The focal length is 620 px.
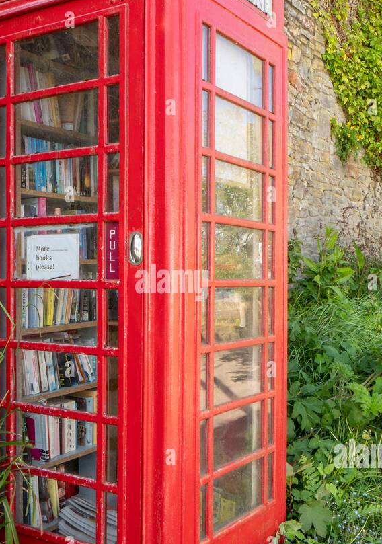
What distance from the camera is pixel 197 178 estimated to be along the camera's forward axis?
2502mm

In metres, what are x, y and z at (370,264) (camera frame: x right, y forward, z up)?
(1.96, 6.82, 0.07)

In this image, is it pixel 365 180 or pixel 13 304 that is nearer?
pixel 13 304

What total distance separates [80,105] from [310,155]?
4372mm

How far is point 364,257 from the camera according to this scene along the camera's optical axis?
6.82 m

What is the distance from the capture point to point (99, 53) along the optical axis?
2524 mm

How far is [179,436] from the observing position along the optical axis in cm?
237

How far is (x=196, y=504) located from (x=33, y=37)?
210 cm

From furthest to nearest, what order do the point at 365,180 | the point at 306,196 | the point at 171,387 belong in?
the point at 365,180
the point at 306,196
the point at 171,387

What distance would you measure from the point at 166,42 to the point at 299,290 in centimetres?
351

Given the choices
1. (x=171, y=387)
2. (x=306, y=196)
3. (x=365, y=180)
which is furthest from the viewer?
(x=365, y=180)

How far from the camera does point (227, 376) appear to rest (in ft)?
9.06

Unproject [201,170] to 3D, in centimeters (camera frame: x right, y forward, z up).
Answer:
(4, 255, 41)

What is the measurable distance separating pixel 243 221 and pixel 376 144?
589 cm

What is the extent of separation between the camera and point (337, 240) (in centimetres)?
707

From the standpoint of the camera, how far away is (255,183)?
301 centimetres

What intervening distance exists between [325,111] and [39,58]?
485cm

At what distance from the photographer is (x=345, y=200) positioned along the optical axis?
7.45 meters

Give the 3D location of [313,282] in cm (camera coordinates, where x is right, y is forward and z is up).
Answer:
(108, 551, -10)

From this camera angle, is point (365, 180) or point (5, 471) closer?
point (5, 471)

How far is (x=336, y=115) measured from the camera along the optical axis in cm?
727

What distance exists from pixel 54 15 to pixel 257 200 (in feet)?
3.99
